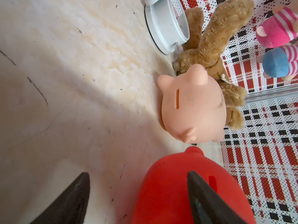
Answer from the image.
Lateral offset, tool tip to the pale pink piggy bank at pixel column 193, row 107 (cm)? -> right: 7.8
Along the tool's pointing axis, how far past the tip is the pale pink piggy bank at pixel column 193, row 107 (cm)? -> 10.3
